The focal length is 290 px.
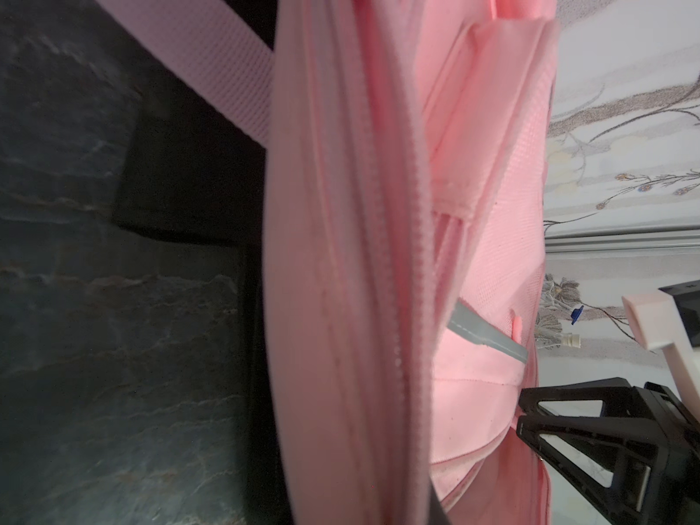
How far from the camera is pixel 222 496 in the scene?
125 millimetres

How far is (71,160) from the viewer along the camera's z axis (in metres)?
0.094

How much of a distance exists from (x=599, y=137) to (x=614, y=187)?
6.08 inches

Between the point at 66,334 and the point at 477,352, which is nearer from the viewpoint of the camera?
the point at 66,334

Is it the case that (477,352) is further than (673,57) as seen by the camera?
No

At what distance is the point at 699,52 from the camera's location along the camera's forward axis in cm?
30.9

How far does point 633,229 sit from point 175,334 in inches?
35.43

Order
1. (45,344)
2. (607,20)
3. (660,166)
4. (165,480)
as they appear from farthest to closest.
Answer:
1. (660,166)
2. (607,20)
3. (165,480)
4. (45,344)

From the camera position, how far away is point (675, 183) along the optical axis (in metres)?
0.484

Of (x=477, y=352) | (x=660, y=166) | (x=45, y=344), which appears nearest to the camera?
(x=45, y=344)

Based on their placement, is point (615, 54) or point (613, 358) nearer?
point (615, 54)

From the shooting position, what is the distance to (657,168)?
1.534 ft

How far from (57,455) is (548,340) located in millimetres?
849

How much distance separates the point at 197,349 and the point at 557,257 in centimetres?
88.2

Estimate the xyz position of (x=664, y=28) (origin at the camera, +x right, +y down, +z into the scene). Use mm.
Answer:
(364, -255, 299)

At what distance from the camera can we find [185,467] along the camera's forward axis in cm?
11.5

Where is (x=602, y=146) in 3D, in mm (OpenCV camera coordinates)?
(435, -188, 460)

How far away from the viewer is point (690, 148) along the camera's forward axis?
41.8cm

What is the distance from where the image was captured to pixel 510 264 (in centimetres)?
16.5

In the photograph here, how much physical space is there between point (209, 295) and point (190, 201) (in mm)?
35

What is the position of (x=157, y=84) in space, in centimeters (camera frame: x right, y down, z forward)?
(-6.7, -5.9, 11.0)

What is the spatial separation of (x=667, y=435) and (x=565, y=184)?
0.546 meters

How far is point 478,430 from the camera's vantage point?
165 mm
